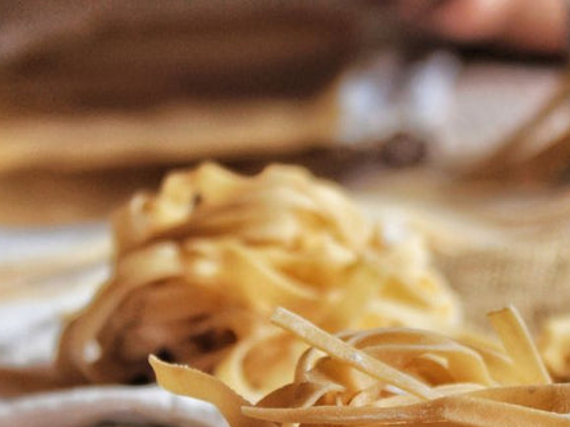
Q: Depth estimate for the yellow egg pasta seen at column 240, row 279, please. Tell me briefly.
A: Roughly 0.592 metres from the viewpoint.
